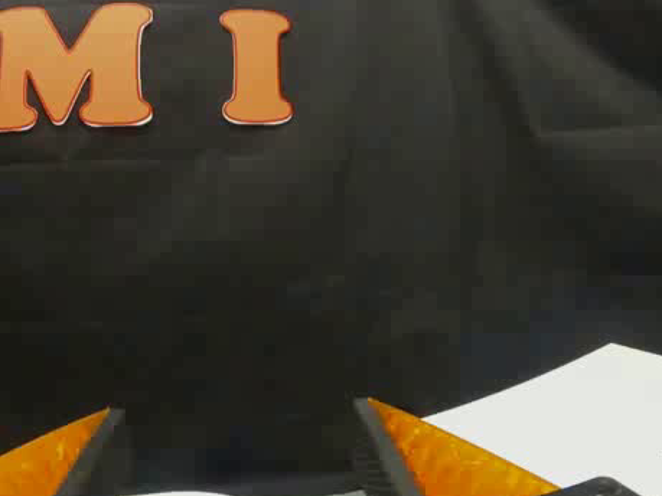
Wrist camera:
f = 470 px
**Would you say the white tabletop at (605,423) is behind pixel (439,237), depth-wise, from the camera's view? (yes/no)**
no

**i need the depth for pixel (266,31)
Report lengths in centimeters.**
104.6 cm

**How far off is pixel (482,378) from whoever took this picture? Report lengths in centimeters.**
137.3 cm

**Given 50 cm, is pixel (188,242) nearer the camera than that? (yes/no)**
no

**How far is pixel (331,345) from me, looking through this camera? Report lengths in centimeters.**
124.6 cm

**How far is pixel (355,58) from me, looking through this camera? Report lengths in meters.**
1.152 m

